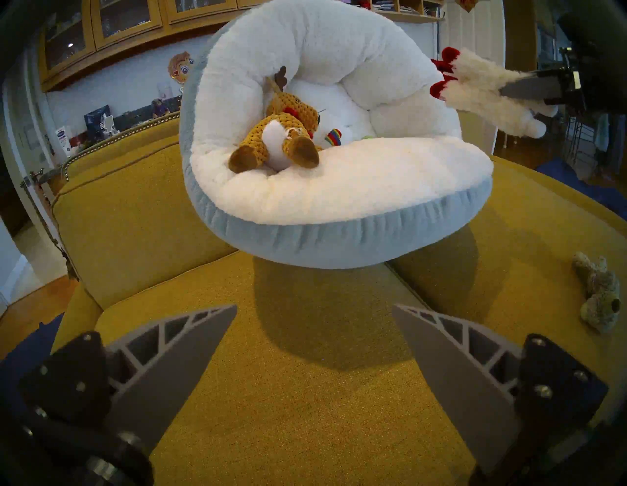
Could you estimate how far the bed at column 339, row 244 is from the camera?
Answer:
Close to 22.5cm.
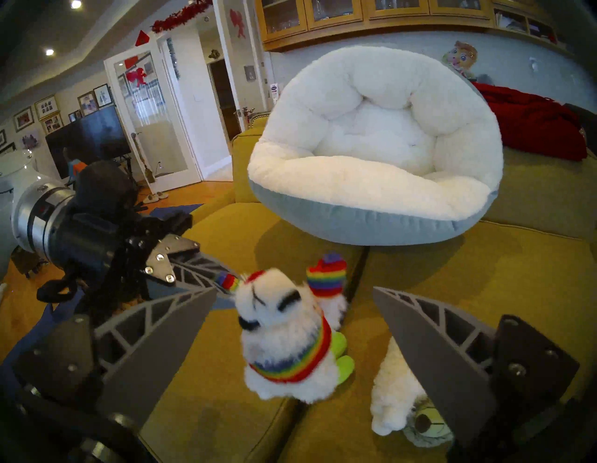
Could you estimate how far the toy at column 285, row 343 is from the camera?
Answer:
Close to 12.3cm.
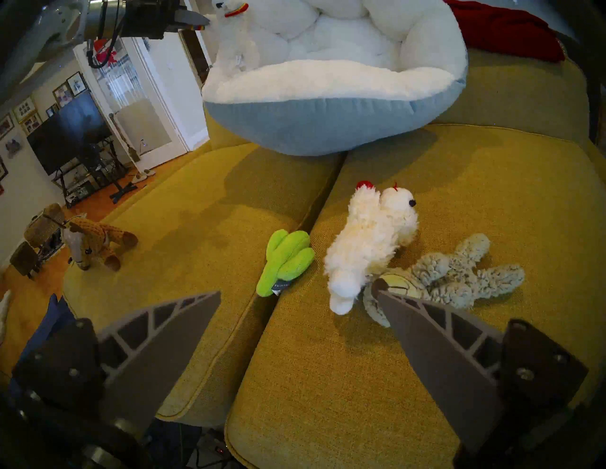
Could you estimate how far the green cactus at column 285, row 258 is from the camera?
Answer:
Close to 30.7cm.
